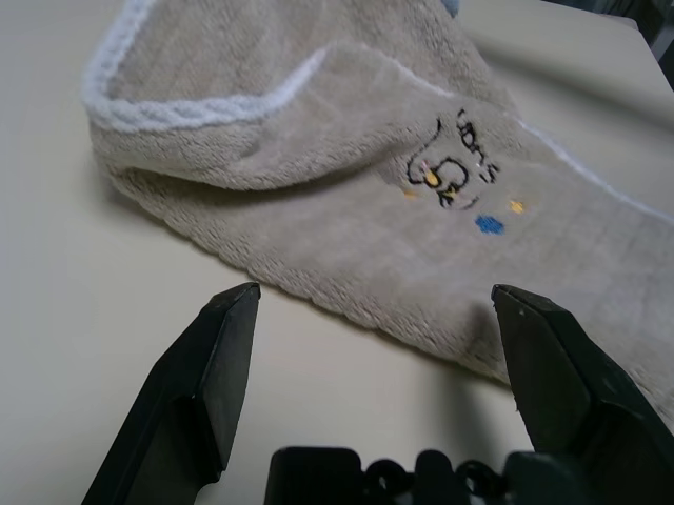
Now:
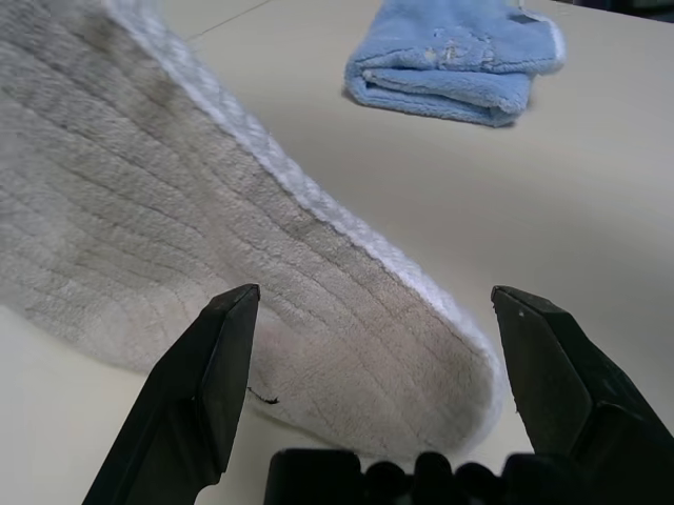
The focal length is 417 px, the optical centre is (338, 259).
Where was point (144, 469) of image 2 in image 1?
on the gripper
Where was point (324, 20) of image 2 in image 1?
out of view
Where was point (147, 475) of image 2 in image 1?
on the gripper
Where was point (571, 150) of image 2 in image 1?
[496, 39]
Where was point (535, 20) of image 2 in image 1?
out of view
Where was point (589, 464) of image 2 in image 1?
on the gripper
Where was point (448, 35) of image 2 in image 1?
out of view
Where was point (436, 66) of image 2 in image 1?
out of view
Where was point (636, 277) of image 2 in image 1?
[566, 92]
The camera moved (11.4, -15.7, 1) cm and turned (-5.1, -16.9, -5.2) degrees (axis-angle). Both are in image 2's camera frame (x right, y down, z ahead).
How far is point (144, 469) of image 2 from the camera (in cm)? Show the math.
In image 1: it moves with the camera, so can't triangulate
Depth ~ 6.4 cm
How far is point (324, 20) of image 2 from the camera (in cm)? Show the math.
In image 1: out of view, so can't triangulate
Depth ~ 48.9 cm
